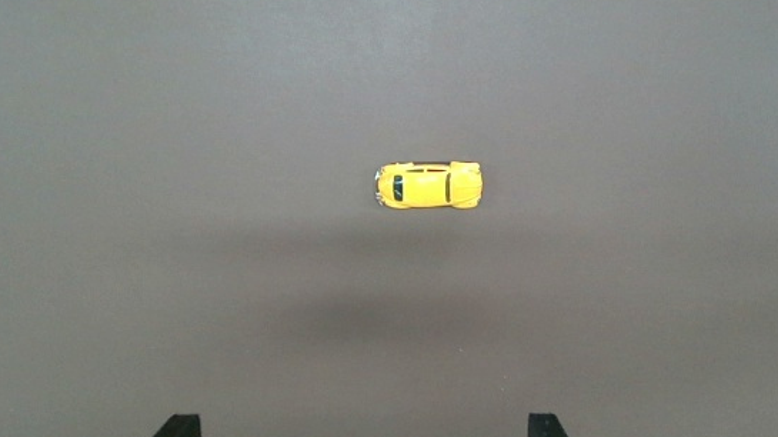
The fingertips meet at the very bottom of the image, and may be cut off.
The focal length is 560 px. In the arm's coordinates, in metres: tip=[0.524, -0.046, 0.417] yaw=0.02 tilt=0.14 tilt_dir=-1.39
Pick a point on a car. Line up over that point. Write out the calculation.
Car: at (428, 184)
Going straight down, the gripper lands at: (381, 185)
Gap right in the image: about 0.047 m
Gap up in the image: about 0.001 m
Image right, in the arm's axes = (cos(yaw), sin(yaw)) = (cos(0.02), sin(0.02)) = (1.000, 0.020)
Image up, in the arm's axes = (-sin(yaw), cos(yaw)) = (-0.020, 1.000)
Move = gap right * image right + gap up * image up = 0.047 * (1.000, 0.020) + 0.001 * (-0.020, 1.000) = (0.047, 0.002) m
Goal = tip + move = (0.524, -0.046) + (0.047, 0.002) = (0.571, -0.044) m
Distance to move = sqrt(0.047^2 + 0.002^2) = 0.047 m
Lined up before moving (within 0.02 m)? 0.047 >= 0.02, so no
